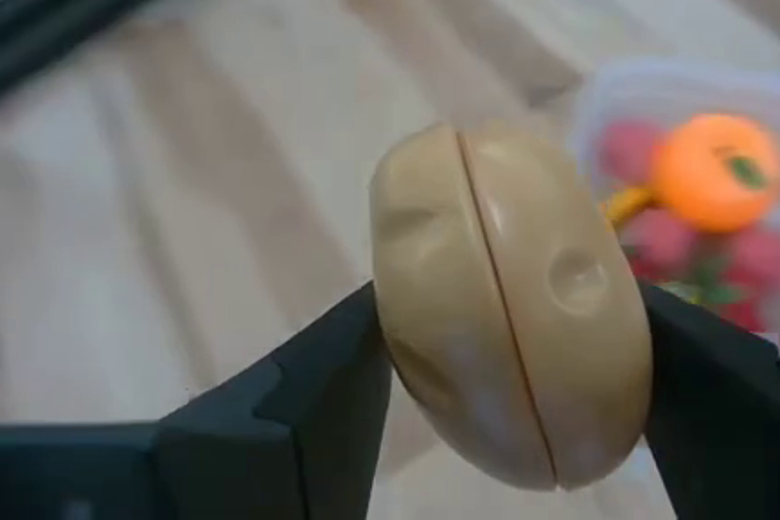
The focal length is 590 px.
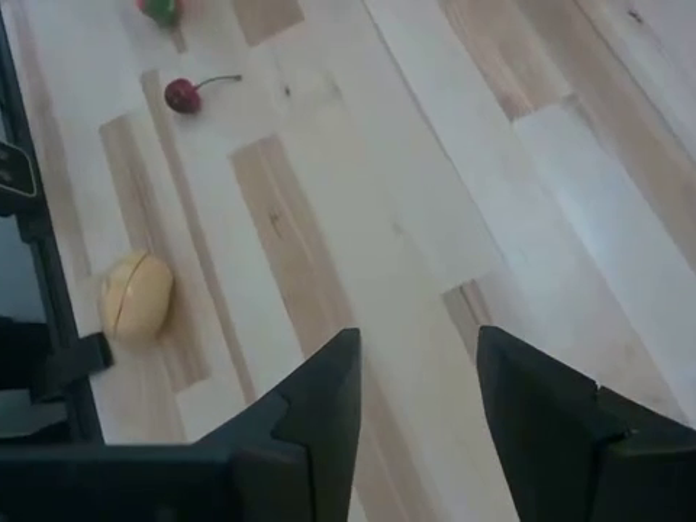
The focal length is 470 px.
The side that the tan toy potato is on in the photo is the left.
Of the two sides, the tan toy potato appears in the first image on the right.
